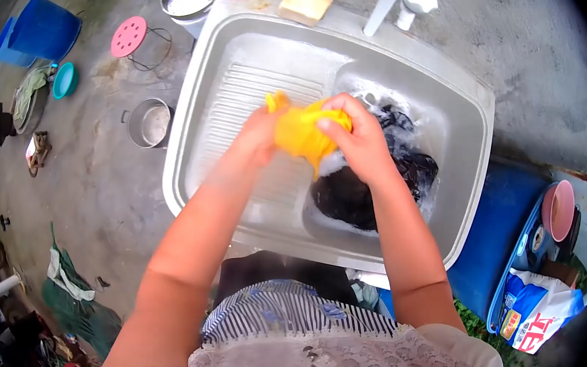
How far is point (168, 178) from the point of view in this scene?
44.5 cm

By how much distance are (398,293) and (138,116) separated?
5.714ft

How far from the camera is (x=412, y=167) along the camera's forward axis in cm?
65.7

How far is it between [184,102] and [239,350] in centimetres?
45.7

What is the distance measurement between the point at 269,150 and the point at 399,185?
0.670 ft

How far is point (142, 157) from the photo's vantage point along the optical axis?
1.41 metres

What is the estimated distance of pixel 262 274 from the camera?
2.493 ft

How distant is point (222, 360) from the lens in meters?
0.17

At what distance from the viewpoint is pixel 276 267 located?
0.76 metres

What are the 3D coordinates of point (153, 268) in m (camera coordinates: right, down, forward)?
(-0.185, 0.115, 0.250)

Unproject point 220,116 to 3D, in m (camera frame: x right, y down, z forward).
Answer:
(-0.166, -0.153, 0.491)

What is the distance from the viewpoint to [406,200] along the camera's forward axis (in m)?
0.30

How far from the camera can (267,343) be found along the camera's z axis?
8.31 inches

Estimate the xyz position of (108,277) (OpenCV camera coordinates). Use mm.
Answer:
(-1608, 836, 1401)

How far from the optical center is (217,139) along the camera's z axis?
0.49 meters
